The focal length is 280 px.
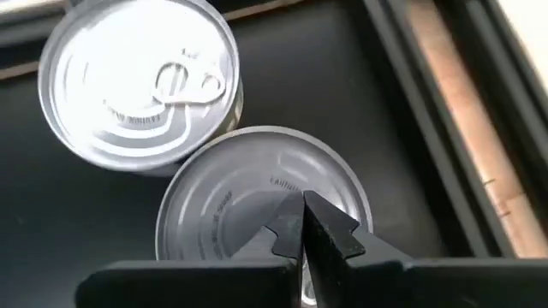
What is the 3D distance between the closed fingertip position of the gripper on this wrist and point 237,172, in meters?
0.031

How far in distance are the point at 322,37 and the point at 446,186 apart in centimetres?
11.0

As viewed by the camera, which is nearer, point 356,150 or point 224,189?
point 224,189

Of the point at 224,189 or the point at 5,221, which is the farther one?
the point at 5,221

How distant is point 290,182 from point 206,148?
0.039m

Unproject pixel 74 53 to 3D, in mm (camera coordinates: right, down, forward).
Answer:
(-93, -47, 126)

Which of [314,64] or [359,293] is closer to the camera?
[359,293]

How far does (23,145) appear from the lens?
0.152 m

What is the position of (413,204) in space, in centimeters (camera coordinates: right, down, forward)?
(7.4, 2.7, 15.0)

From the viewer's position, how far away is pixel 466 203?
5.73 inches

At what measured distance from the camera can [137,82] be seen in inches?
4.96

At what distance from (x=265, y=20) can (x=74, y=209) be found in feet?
0.496

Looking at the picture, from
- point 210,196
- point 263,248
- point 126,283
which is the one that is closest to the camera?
point 126,283

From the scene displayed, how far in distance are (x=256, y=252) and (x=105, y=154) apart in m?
0.093

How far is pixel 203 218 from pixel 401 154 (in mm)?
112

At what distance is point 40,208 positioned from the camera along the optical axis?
0.477 ft

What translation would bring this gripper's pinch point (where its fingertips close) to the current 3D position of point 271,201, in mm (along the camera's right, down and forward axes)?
(-13, 1, 8)

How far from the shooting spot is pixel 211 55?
0.130 metres

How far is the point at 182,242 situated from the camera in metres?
0.116

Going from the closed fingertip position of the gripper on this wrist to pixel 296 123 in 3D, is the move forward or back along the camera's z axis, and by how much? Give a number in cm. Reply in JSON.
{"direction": "forward", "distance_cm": 4.9}

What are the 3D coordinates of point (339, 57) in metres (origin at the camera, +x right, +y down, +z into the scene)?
(0.038, -0.058, 0.166)

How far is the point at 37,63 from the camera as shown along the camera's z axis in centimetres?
15.7

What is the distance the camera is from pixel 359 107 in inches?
6.34

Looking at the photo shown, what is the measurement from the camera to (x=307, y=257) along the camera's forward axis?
3.61 inches

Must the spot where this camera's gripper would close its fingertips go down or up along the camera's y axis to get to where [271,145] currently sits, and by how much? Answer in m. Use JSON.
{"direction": "up", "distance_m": 0.022}

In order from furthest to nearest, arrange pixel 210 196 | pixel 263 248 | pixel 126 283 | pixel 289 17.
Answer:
pixel 289 17, pixel 210 196, pixel 263 248, pixel 126 283

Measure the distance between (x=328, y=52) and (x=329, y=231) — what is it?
5.00 inches
